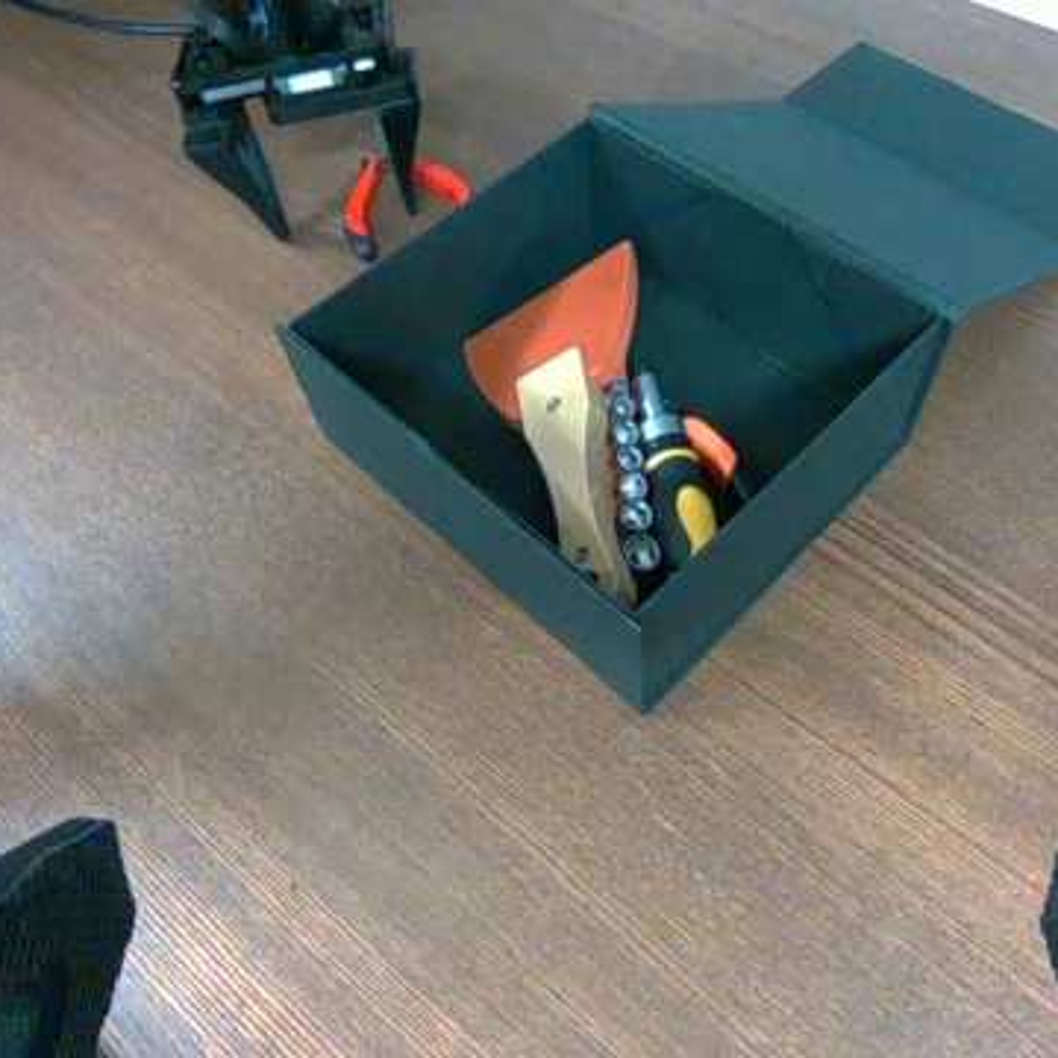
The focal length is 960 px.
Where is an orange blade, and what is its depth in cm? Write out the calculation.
Location: (583, 310)
Opposite edges: (486, 393), (635, 300)
Apparent span = √((635 − 486)² + (393 − 300)²) = 176 px
Real span ≈ 8.2 cm
Depth = focal length × real span / apparent span = 960 × 8.2 / 176 = 44.7 cm
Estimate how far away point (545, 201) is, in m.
0.45
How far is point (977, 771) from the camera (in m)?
0.36
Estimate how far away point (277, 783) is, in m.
0.37
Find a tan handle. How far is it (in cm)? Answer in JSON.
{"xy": [565, 415], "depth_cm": 40.7}
